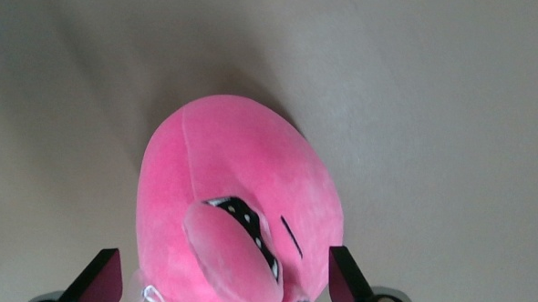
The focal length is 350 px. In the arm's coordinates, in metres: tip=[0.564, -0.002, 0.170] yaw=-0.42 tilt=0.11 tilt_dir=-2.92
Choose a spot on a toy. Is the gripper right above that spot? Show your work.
Toy: pixel (237, 215)
Where the gripper would land: (225, 253)
Offset right in the image ≈ 0.005 m
Offset up in the image ≈ 0.014 m
Image right, in the arm's axes = (cos(yaw), sin(yaw)) = (cos(-0.42), sin(-0.42)) = (0.913, -0.408)
Image up, in the arm's axes = (-sin(yaw), cos(yaw)) = (0.408, 0.913)
Move = offset right * image right + offset up * image up = 0.005 * (0.913, -0.408) + 0.014 * (0.408, 0.913) = (0.010, 0.011) m
Goal = tip + move = (0.564, -0.002) + (0.010, 0.011) = (0.574, 0.009) m
Length of the move = sqrt(0.010^2 + 0.011^2) = 0.015 m
Lined up (within 0.02 m)? 0.015 < 0.02, so yes
